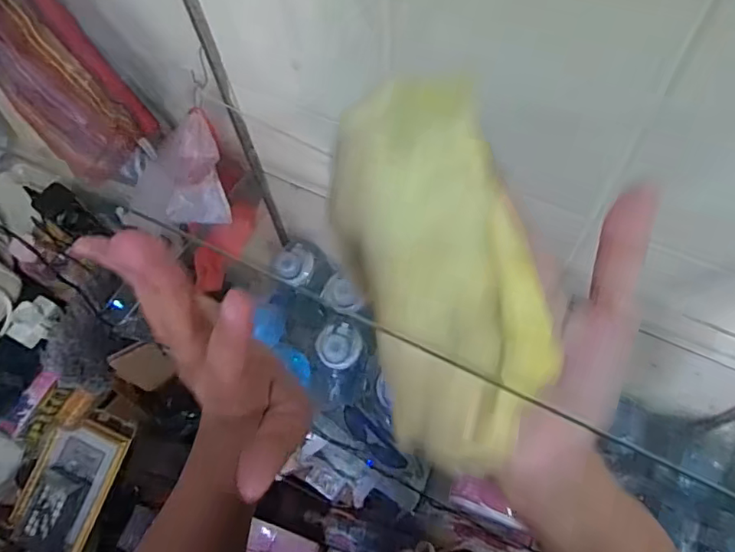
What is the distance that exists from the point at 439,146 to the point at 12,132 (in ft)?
2.199

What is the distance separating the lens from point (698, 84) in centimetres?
33.5

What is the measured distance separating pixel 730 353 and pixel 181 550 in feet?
1.691

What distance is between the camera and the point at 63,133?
63.8cm

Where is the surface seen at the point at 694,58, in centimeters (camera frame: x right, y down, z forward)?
(19.0, -12.6, 32.9)

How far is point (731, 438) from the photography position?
26.69 inches

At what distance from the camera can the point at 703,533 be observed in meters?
0.659

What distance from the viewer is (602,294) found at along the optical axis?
0.227 meters

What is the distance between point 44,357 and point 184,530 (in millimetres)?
857

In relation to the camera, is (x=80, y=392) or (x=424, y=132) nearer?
(x=424, y=132)

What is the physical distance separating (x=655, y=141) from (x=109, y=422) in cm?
149.2

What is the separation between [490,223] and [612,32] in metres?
0.210

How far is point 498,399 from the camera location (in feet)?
0.648

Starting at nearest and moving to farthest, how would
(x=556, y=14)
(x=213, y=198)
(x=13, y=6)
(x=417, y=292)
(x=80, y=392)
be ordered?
(x=417, y=292), (x=556, y=14), (x=13, y=6), (x=213, y=198), (x=80, y=392)

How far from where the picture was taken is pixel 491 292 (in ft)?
0.678

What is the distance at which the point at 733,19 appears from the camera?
303mm

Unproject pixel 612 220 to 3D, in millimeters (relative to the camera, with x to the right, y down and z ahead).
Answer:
(98, -22, 227)

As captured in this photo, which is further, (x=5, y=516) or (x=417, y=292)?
(x=5, y=516)

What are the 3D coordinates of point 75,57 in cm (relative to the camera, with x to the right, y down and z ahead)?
(-28.5, -21.3, 55.1)

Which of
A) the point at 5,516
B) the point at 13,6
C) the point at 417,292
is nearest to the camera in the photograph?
the point at 417,292

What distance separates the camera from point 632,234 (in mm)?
225

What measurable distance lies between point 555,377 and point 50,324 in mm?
1078

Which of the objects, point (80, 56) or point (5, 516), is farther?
point (5, 516)
